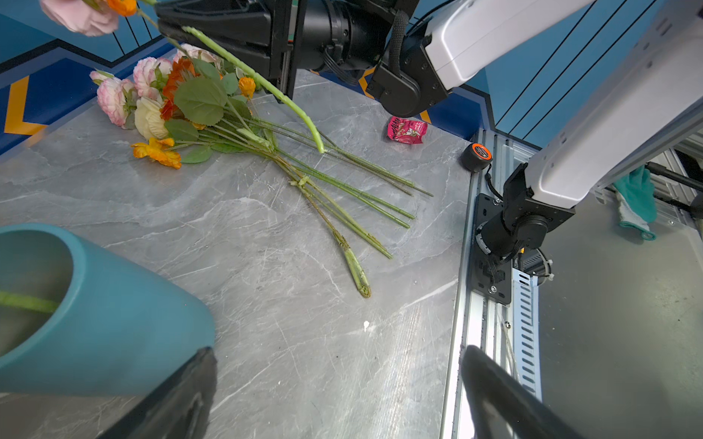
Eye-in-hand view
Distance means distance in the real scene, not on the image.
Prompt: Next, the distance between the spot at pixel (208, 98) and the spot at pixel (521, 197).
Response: Approximately 49.0 cm.

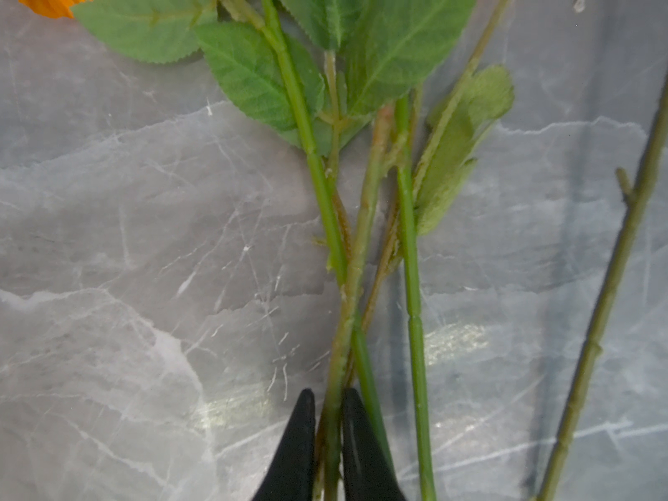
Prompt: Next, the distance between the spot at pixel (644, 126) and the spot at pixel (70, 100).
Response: Approximately 23.0 cm.

